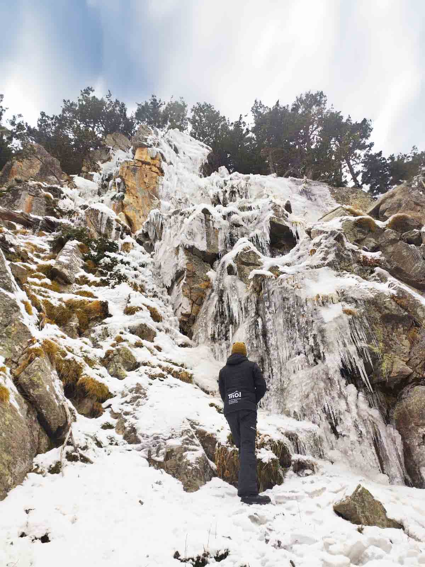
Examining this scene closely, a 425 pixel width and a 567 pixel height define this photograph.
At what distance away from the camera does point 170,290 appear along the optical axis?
13148 millimetres

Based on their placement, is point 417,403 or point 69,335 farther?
point 69,335

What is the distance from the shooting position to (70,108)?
30719 mm

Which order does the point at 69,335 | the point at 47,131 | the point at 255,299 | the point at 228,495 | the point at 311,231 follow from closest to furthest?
the point at 228,495, the point at 69,335, the point at 255,299, the point at 311,231, the point at 47,131

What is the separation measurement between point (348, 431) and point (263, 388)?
2.84m

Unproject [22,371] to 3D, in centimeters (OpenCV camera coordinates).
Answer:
(-294, 136, 499)

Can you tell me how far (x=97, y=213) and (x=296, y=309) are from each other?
36.7ft

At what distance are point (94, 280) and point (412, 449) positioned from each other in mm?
9911

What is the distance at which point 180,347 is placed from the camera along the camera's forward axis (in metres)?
10.4

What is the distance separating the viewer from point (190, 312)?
11.9 m

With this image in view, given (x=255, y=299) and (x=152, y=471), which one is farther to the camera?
(x=255, y=299)

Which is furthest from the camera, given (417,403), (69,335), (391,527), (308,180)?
(308,180)

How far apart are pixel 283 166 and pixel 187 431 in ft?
90.3

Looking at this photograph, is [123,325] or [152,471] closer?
[152,471]

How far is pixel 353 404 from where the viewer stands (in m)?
7.04

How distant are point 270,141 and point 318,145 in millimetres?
4252

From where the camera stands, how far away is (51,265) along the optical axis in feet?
34.6

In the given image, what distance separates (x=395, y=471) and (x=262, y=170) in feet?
86.5

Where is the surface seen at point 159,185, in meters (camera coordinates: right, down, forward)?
(-3.57, -6.62, 21.70)

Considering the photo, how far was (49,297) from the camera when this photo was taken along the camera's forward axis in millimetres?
9000

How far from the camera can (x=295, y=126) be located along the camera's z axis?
2720cm

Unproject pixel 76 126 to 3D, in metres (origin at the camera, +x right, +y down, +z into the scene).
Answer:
(-12.08, -13.90, 28.56)

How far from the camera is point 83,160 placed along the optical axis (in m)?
27.6
